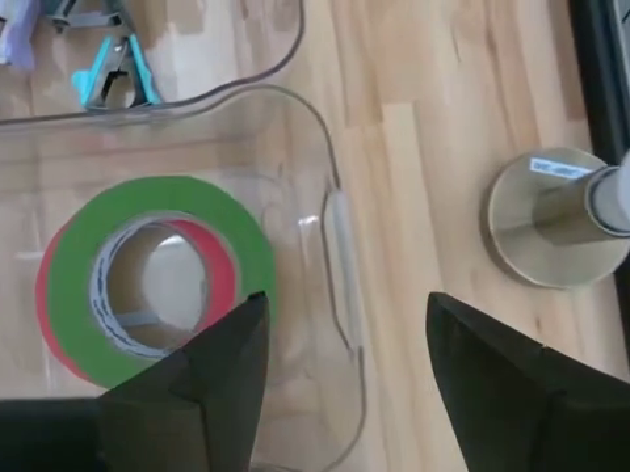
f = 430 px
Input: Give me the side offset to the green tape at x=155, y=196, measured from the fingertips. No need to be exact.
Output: 10 cm to the left to line up with the green tape at x=155, y=196.
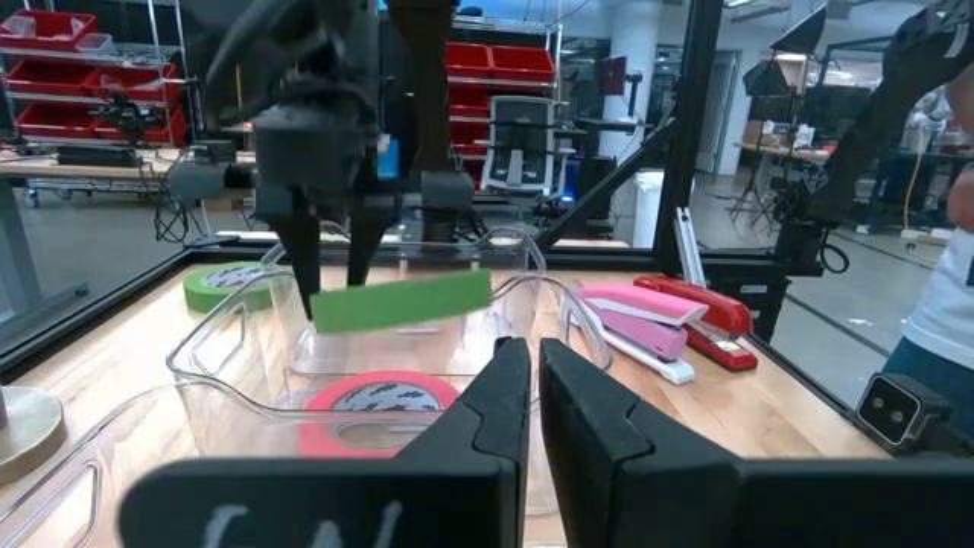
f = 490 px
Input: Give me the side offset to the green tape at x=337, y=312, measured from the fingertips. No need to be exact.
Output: 10 cm to the left to line up with the green tape at x=337, y=312.
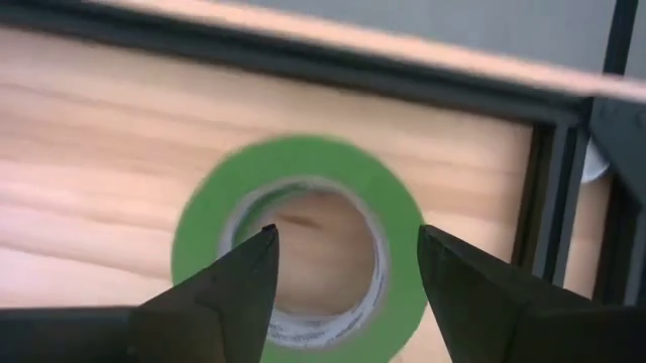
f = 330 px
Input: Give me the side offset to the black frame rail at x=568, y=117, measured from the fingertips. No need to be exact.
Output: 13 cm to the right to line up with the black frame rail at x=568, y=117.
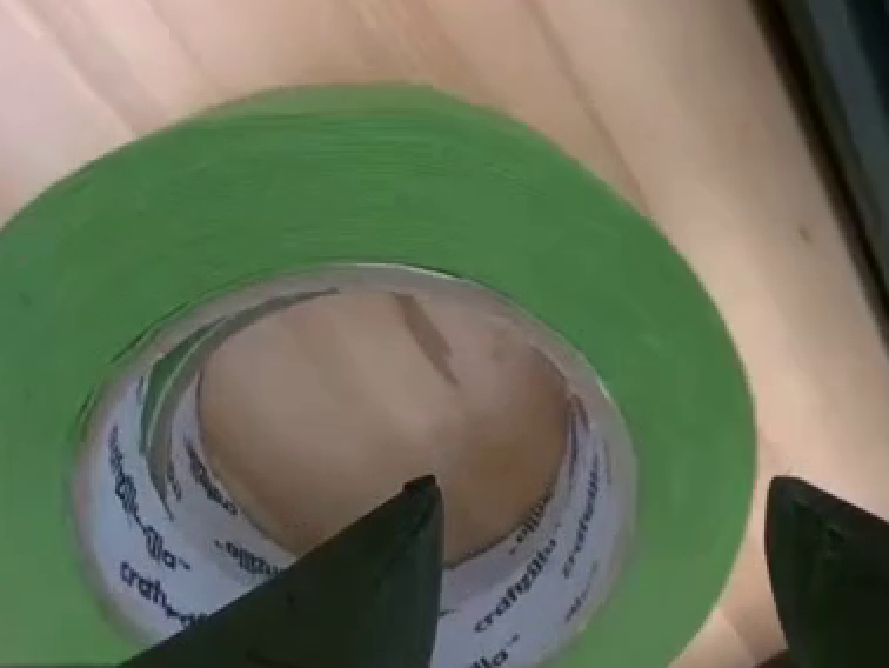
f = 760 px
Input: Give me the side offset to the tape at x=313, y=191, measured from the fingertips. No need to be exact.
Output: 4 cm to the left to line up with the tape at x=313, y=191.
